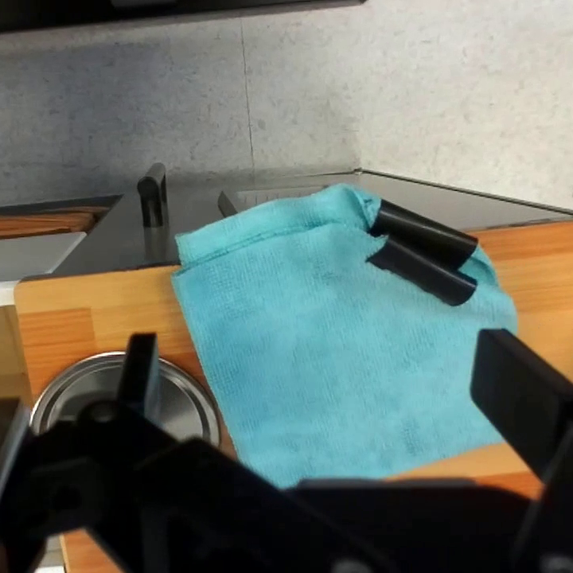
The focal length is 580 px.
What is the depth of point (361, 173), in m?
0.858
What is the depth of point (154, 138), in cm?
84.4
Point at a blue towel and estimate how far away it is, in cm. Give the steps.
Position in the image: (341, 351)
Opposite edges: (206, 377), (500, 285)
Size in the image = √((500 - 206)² + (377 - 285)²) = 308 px
Physical size ≈ 16.0 cm
Distance = focal length · physical size / size in the image = 580 · 16.0 / 308 = 30.1 cm
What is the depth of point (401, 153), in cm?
86.9
